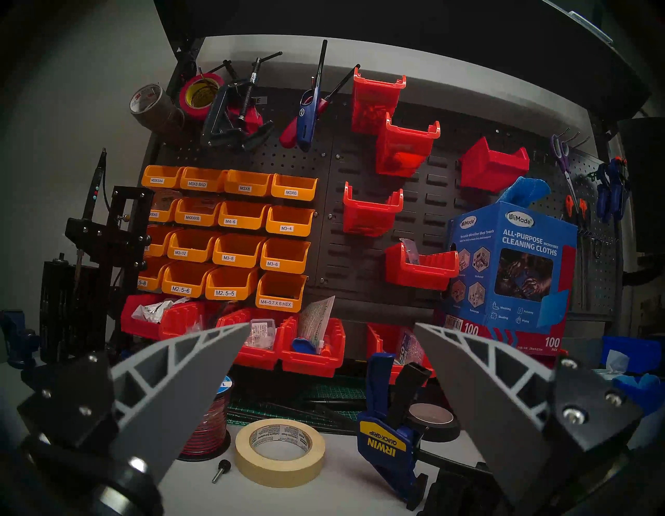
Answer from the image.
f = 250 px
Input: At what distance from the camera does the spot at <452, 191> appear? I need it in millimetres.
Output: 603
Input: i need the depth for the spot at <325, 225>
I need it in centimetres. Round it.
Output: 59
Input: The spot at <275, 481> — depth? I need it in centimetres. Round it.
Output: 24
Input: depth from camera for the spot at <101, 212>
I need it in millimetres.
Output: 678
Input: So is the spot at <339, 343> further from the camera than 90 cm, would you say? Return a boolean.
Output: false
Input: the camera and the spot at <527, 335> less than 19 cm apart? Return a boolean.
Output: false
